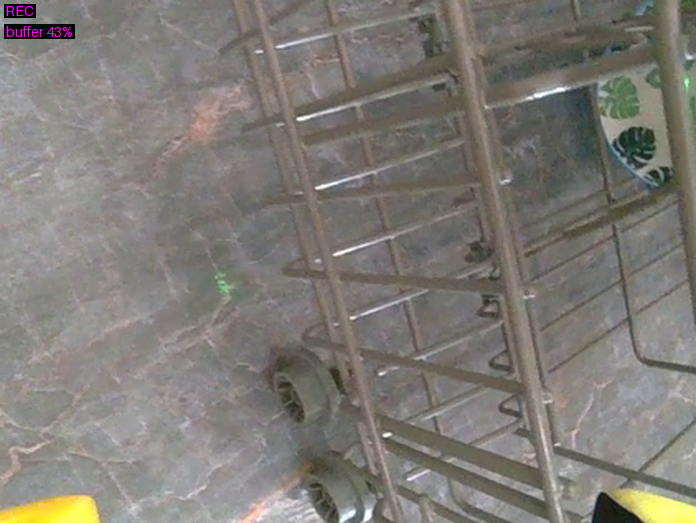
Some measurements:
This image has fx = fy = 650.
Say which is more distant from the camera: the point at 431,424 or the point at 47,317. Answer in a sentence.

The point at 431,424 is further away.

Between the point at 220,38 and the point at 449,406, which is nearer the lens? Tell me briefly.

Looks like the point at 220,38.

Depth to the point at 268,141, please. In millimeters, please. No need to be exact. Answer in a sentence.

That's 300 mm.

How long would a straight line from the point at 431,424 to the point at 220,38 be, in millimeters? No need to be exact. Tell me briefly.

225 mm

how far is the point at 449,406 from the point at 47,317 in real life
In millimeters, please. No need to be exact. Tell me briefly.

212 mm

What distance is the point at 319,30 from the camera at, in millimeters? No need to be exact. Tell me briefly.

Looks like 313 mm.

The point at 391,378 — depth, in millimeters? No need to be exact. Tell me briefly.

Estimated at 342 mm.

